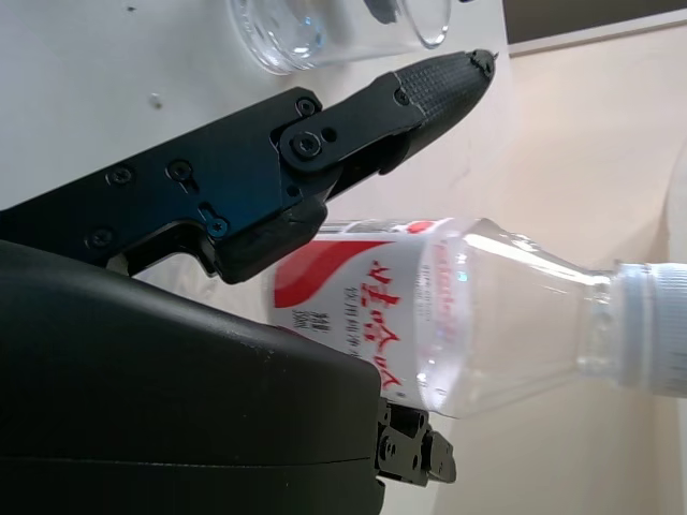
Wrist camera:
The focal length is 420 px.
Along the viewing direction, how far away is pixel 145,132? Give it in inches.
6.3 in
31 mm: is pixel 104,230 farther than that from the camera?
Yep
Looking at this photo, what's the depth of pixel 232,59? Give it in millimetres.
197 mm
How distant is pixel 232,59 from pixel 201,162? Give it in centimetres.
14.7 cm
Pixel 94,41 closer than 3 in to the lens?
Nope
